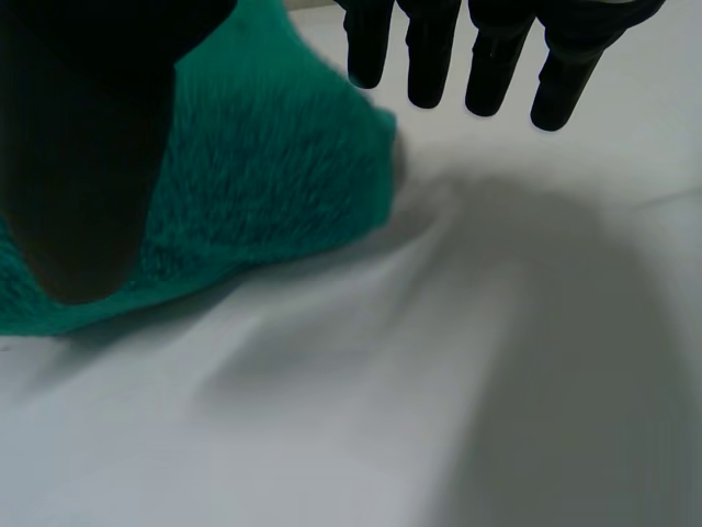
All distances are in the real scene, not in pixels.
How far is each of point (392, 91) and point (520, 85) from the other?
0.298 feet

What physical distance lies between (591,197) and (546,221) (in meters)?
0.023

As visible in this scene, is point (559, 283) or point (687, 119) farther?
point (687, 119)

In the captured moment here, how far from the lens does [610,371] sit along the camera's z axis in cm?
12.4

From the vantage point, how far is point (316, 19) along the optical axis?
64.7 centimetres

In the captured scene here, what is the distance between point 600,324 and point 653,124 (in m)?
0.133

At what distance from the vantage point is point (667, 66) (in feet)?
0.828

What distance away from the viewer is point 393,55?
391 millimetres

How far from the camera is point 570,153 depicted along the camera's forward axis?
0.204 metres

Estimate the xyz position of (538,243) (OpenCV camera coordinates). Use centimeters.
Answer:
(7.3, -0.6, 16.5)

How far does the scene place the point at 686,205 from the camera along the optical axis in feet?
0.525

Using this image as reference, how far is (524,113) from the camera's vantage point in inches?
9.45

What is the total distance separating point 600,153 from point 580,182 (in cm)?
2.7

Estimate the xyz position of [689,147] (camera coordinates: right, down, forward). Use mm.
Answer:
(149, -49, 187)

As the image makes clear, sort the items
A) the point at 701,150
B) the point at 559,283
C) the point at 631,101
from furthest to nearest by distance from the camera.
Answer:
the point at 631,101 → the point at 701,150 → the point at 559,283

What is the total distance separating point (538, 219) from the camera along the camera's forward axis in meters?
0.175

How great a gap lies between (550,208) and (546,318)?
5.8 cm

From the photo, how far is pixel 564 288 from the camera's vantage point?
14.7 centimetres

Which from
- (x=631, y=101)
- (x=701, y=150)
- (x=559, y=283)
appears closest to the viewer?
(x=559, y=283)

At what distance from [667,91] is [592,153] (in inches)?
3.03

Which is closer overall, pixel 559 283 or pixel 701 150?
pixel 559 283

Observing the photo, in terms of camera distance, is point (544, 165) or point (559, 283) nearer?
point (559, 283)

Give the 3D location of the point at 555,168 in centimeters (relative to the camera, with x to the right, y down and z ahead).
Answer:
(9.5, -4.2, 19.6)
